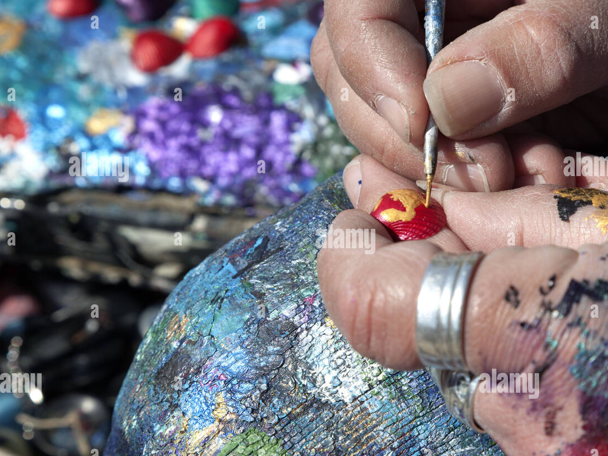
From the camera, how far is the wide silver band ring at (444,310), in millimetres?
The wide silver band ring at (444,310) sits about 159 millimetres away.
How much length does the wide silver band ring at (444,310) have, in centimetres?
Around 2.2 centimetres long.
